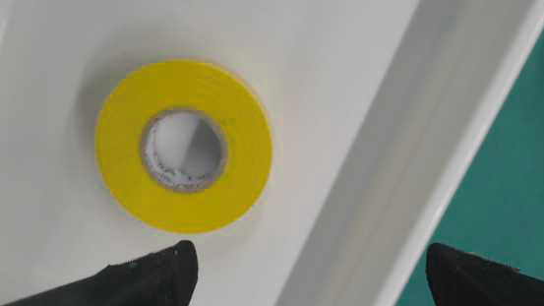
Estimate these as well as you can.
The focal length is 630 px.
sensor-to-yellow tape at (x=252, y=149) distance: 10.2 inches.
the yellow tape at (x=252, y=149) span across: 2.8 inches.
